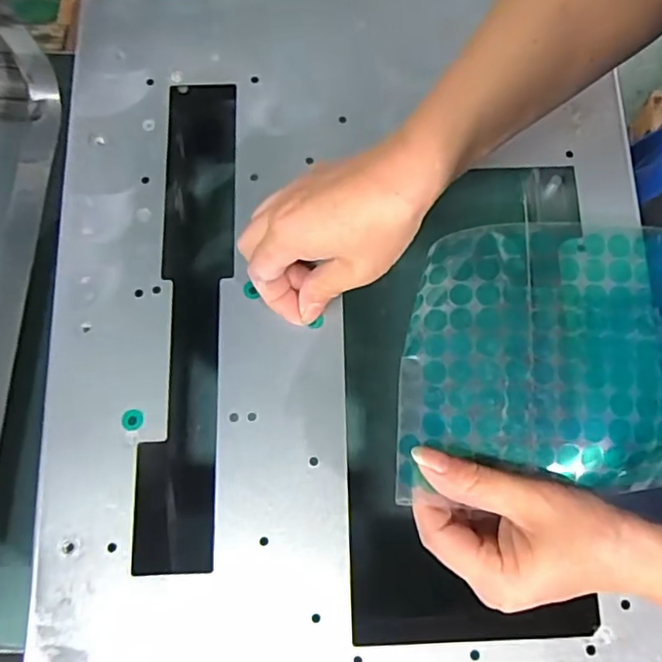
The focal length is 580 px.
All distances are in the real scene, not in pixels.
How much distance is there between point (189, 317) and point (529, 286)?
11.46 inches

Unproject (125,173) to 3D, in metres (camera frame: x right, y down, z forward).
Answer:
(-0.124, -0.096, 0.368)

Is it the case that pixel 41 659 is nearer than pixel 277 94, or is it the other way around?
pixel 41 659

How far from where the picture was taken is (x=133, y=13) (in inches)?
15.67

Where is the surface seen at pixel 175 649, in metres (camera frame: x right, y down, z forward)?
(-0.079, 0.165, 0.297)

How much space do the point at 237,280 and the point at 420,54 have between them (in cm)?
19.0

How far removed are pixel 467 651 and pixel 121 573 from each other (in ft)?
0.603

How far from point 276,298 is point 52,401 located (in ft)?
0.454

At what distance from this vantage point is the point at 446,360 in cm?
27.8

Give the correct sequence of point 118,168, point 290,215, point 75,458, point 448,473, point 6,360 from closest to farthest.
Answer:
1. point 448,473
2. point 290,215
3. point 75,458
4. point 118,168
5. point 6,360

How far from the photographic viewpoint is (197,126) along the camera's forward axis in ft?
1.666

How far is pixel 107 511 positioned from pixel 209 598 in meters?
0.073

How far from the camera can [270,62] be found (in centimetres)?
38.1

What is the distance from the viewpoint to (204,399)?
461mm

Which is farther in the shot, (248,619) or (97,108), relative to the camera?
(97,108)

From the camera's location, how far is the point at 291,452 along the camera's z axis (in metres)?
0.318

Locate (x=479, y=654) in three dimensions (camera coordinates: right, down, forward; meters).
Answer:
(0.076, 0.165, 0.283)

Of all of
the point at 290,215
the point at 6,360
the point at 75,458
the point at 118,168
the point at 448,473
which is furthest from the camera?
the point at 6,360

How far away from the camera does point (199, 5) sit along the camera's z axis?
0.398 m

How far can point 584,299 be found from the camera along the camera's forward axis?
0.274 m

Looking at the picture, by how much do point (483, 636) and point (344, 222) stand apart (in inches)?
8.66

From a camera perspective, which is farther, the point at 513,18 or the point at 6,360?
the point at 6,360

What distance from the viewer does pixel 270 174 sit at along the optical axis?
363 millimetres
